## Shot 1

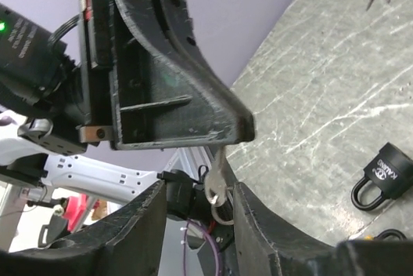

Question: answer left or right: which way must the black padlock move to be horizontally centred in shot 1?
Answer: Left

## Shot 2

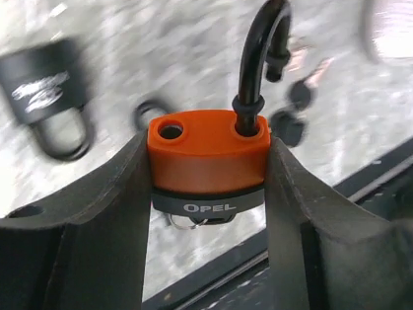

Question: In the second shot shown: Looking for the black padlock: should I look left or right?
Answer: Left

